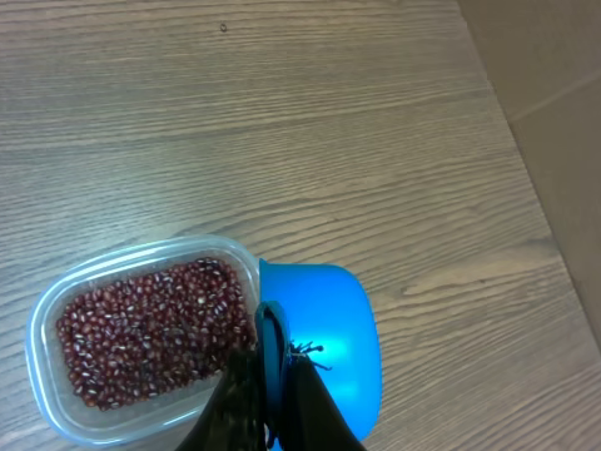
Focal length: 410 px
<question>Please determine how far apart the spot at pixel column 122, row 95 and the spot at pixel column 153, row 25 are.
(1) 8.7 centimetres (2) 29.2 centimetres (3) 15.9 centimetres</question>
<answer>(1)</answer>
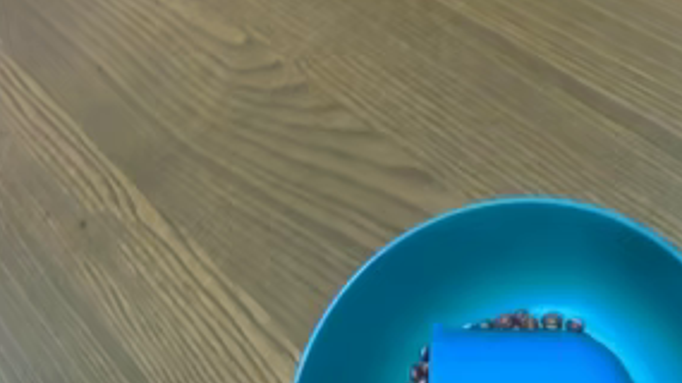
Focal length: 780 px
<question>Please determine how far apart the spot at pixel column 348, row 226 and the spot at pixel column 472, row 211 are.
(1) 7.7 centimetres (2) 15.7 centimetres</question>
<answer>(2)</answer>
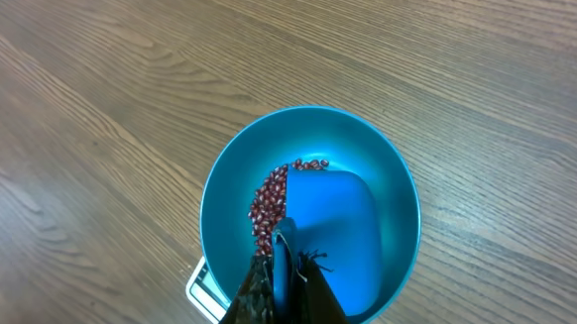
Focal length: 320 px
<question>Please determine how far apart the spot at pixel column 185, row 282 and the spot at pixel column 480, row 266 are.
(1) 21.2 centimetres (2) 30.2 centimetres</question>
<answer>(2)</answer>
